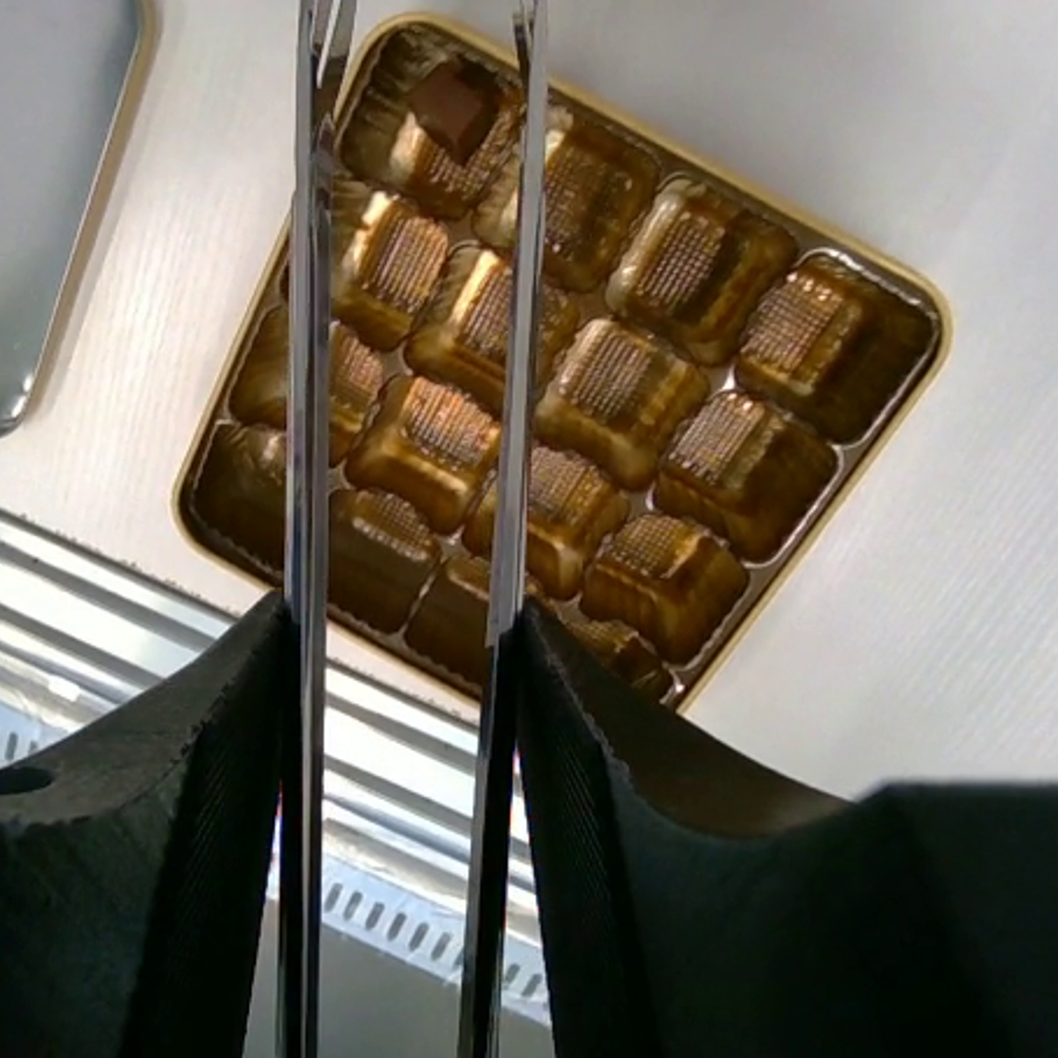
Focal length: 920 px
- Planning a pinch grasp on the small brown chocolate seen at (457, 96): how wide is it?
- 0.024 m.
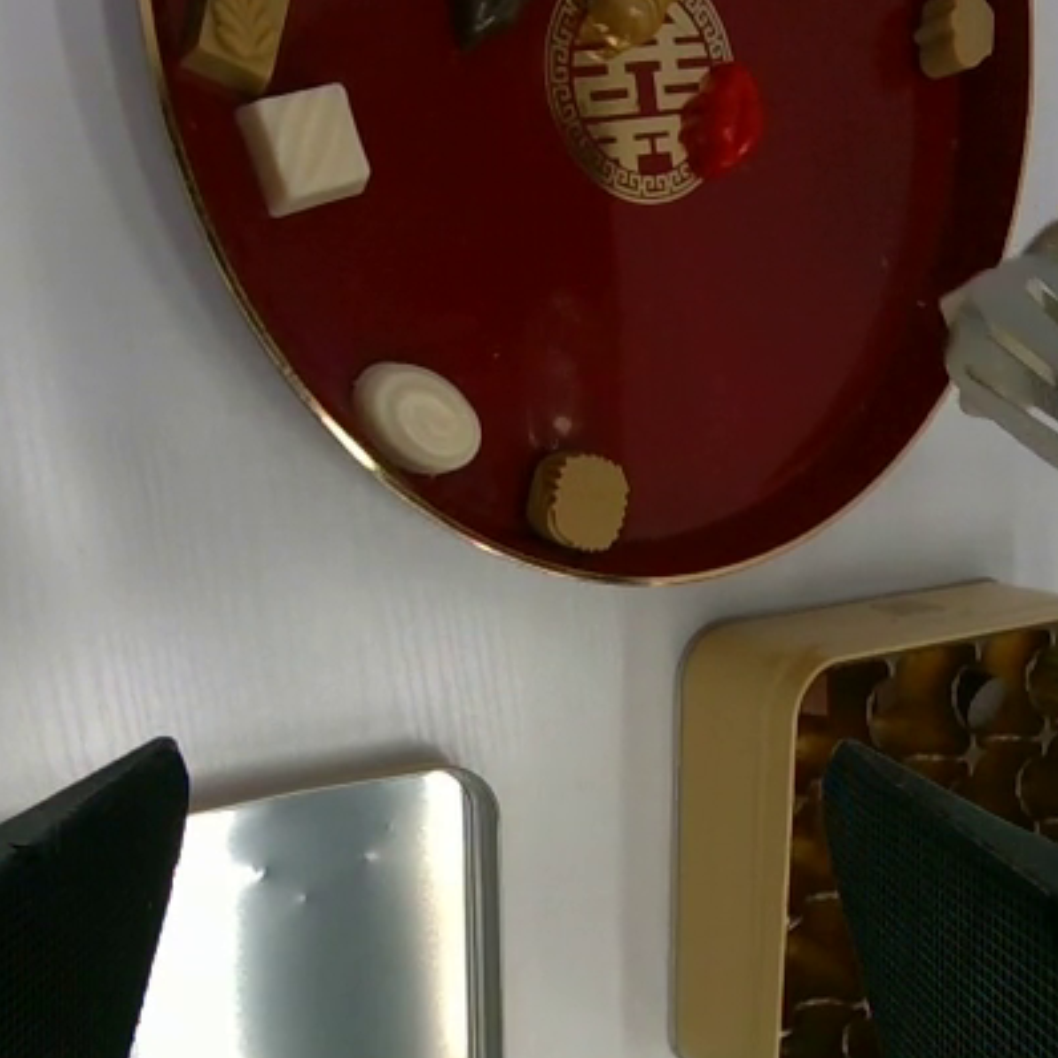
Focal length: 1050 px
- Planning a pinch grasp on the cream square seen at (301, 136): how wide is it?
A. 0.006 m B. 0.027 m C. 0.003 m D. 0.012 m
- B. 0.027 m
